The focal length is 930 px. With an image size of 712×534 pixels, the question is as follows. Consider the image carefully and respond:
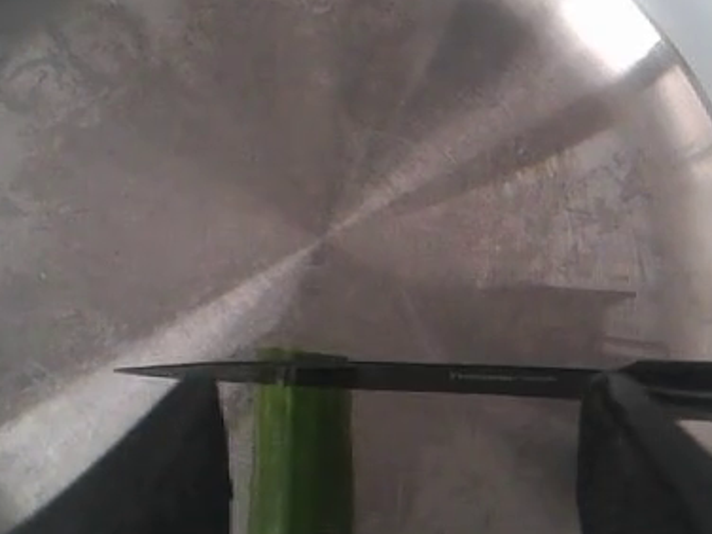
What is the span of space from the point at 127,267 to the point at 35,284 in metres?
0.024

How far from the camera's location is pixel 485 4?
311 millimetres

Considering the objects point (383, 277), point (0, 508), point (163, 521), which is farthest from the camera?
point (383, 277)

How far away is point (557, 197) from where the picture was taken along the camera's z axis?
0.291 meters

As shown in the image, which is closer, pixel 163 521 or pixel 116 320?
pixel 163 521

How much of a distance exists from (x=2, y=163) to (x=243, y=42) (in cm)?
8.1

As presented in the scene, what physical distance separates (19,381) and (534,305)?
14.5 centimetres

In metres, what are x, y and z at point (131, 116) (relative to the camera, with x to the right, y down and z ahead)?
(-0.067, -0.045, 0.280)

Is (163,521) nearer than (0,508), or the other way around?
(163,521)

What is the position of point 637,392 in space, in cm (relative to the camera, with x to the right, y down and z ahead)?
(3.3, 1.5, 10.9)

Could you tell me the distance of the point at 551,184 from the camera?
0.960 feet

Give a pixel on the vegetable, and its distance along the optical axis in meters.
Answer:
(302, 510), 0.230 meters

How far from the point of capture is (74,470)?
0.246 metres

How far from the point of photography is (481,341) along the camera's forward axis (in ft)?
0.894

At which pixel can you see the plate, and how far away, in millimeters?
(17,48), 280 millimeters

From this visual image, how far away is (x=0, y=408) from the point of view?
249 mm

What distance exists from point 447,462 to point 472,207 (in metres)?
0.077

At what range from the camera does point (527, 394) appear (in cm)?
26.8

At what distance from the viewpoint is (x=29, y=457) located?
0.807 feet
